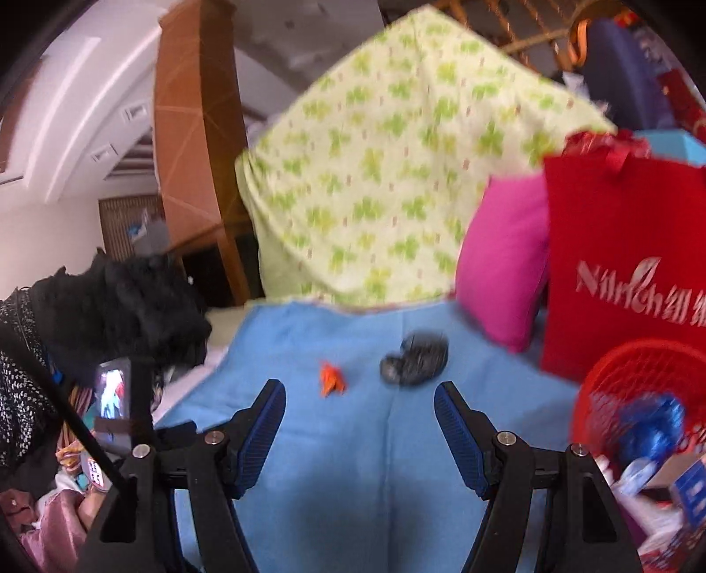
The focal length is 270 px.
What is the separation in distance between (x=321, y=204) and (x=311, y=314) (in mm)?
541

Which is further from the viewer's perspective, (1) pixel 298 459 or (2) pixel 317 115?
(2) pixel 317 115

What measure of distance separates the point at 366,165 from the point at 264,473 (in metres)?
1.11

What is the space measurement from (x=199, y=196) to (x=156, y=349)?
76.2 centimetres

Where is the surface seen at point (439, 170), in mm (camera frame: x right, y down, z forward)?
(320, -546, 916)

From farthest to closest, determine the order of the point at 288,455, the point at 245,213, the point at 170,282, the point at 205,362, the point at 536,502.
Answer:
the point at 245,213, the point at 170,282, the point at 205,362, the point at 288,455, the point at 536,502

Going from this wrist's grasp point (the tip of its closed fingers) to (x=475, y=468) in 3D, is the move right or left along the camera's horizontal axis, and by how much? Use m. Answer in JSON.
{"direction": "right", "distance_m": 0.036}

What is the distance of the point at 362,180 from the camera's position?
1.04 m

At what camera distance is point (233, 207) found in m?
1.11

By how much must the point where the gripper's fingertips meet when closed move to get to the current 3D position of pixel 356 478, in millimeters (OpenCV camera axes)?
(-2, 169, 159)

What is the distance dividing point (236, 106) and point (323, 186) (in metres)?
0.84

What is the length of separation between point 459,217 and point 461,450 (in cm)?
96.0

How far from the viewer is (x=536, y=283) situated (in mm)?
417

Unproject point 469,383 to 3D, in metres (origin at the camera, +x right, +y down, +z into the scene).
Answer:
(0.183, 0.118, 0.403)

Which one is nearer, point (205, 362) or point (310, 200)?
point (205, 362)

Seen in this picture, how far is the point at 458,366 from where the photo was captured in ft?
1.51

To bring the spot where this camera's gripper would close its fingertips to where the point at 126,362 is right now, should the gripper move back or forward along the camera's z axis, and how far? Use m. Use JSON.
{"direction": "forward", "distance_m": 0.028}

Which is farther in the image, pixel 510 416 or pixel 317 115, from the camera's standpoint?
pixel 317 115

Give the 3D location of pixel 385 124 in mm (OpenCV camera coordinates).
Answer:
(123, -787, 946)

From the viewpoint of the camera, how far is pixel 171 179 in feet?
3.30

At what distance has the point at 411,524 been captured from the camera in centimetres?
21.0

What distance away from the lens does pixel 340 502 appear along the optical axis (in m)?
0.26

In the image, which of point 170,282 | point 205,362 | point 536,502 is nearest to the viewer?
point 536,502

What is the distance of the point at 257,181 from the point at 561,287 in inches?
49.02

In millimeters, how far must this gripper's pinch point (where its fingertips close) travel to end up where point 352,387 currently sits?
371

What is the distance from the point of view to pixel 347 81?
921mm

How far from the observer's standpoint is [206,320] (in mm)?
877
